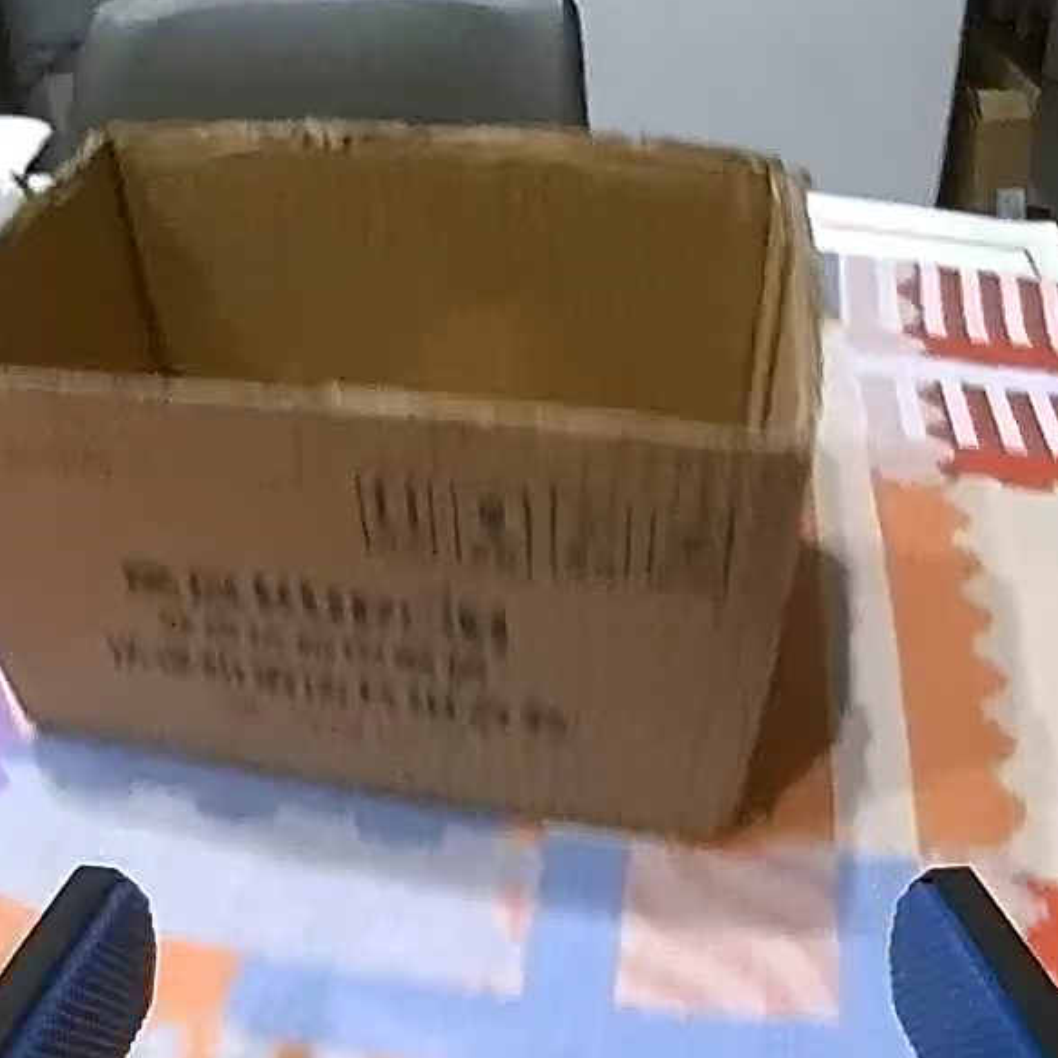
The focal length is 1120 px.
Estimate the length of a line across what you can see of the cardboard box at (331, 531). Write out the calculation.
Physical span ≈ 20.4 cm
Edge pixels: (300, 772), (383, 129)
Apparent span = √((383 − 300)² + (772 − 129)²) = 648 px
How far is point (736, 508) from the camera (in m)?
0.23
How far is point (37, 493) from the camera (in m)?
0.27
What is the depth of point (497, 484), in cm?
23.4
